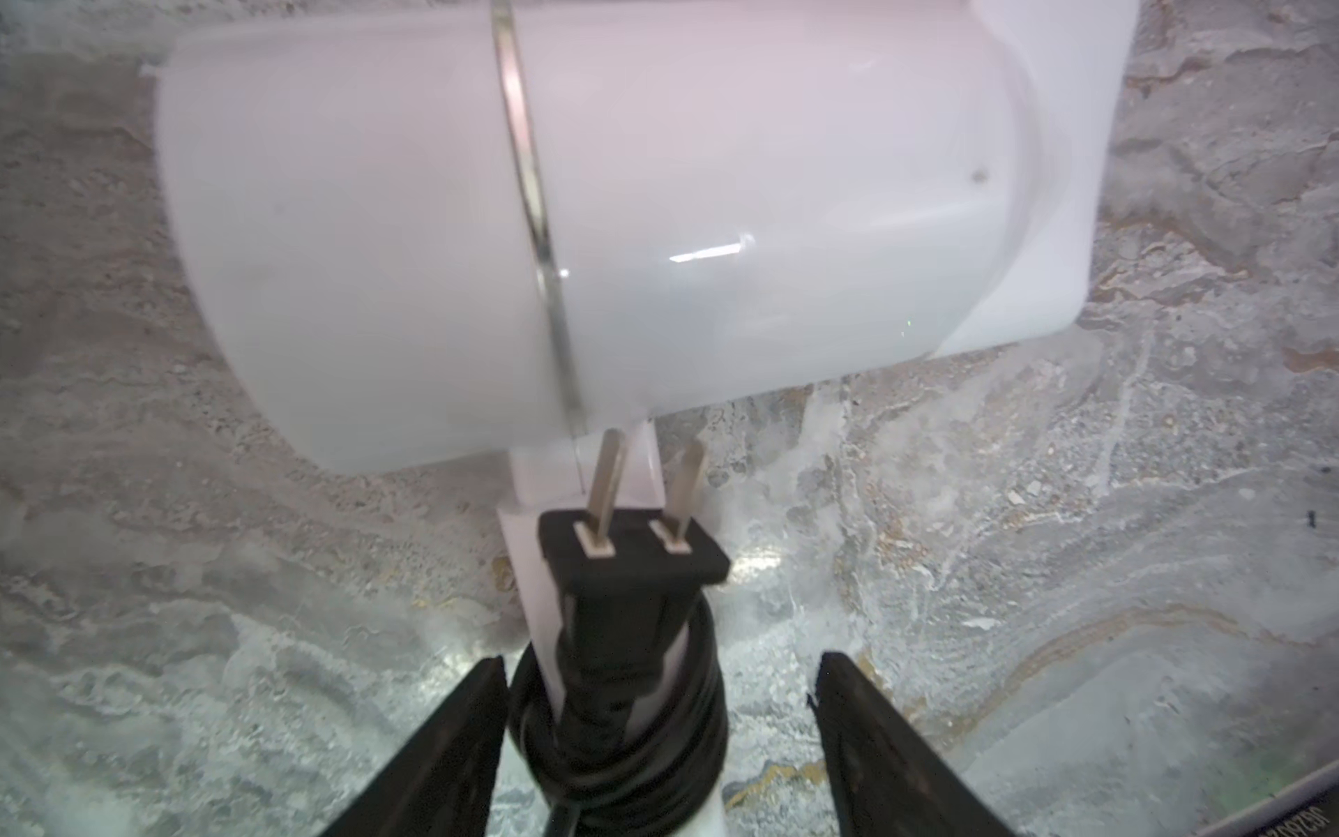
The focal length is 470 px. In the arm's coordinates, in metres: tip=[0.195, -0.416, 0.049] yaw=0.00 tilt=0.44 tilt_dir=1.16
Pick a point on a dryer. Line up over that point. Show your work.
Dryer: pixel (580, 217)
Going straight down, the gripper lands at: (664, 677)
Offset right in the picture ~ -0.016 m
Offset up in the picture ~ 0.075 m
Picture right, in the arm's axes = (cos(yaw), sin(yaw)) = (cos(0.00), sin(0.00)) = (1.000, 0.000)
Picture up, in the arm's axes = (-sin(yaw), cos(yaw)) = (0.000, 1.000)
Move = offset right * picture right + offset up * picture up = -0.016 * (1.000, 0.000) + 0.075 * (0.000, 1.000) = (-0.016, 0.075) m
New position = tip + move = (0.195, -0.416) + (-0.016, 0.075) = (0.179, -0.341) m
Distance to move = sqrt((-0.016)**2 + 0.075**2) = 0.077 m
Lined up to begin with (within 0.02 m)? 0.077 >= 0.02, so no
